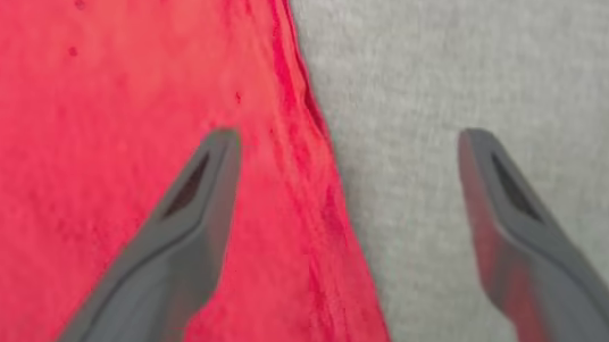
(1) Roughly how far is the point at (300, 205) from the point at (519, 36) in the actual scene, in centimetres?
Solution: around 9.7 cm
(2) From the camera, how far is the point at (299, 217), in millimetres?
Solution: around 191 mm
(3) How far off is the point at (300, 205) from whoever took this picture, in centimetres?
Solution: around 19.1 cm
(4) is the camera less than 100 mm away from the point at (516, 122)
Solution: nope
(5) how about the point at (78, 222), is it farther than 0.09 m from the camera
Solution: yep
